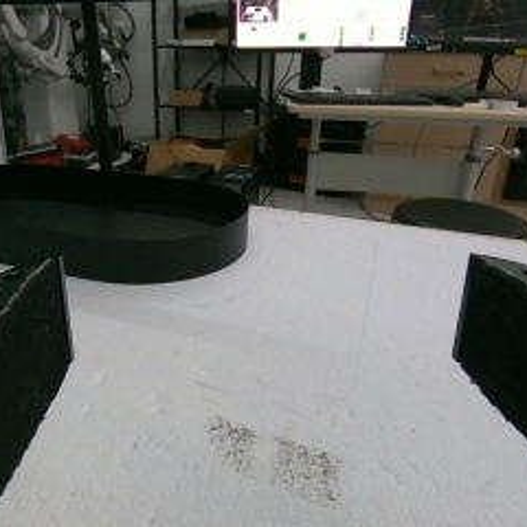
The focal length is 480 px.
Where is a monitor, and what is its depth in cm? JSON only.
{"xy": [321, 23], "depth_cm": 162.6}
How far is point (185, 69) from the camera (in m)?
3.358
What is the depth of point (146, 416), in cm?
19.3
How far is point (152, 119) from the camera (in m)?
3.435
